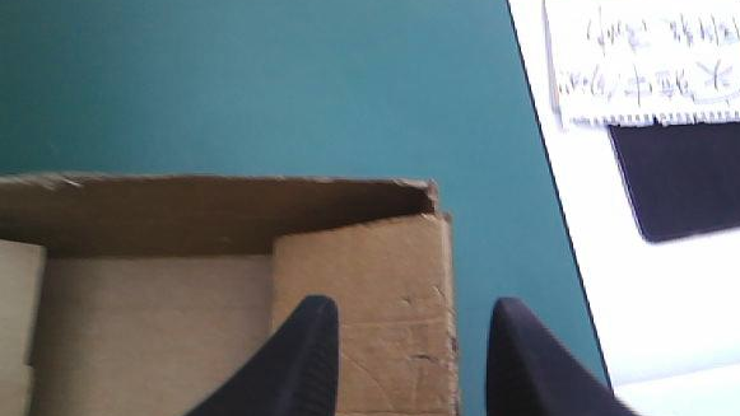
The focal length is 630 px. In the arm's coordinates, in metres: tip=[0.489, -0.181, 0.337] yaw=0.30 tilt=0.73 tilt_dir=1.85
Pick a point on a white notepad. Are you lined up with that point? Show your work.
White notepad: pixel (650, 54)
Spot straight below the gripper: (393, 391)
Error right in the image ~ 0.182 m
Error up in the image ~ 0.241 m
Image right, in the arm's axes = (cos(yaw), sin(yaw)) = (cos(0.30), sin(0.30)) = (0.955, 0.296)
Image up, in the arm's axes = (-sin(yaw), cos(yaw)) = (-0.296, 0.955)
Move = error right * image right + error up * image up = 0.182 * (0.955, 0.296) + 0.241 * (-0.296, 0.955) = (0.102, 0.284) m
New position = tip + move = (0.489, -0.181) + (0.102, 0.284) = (0.591, 0.103) m
Length of the move = sqrt(0.102**2 + 0.284**2) = 0.302 m
Lined up (within 0.02 m)? 0.302 >= 0.02, so no
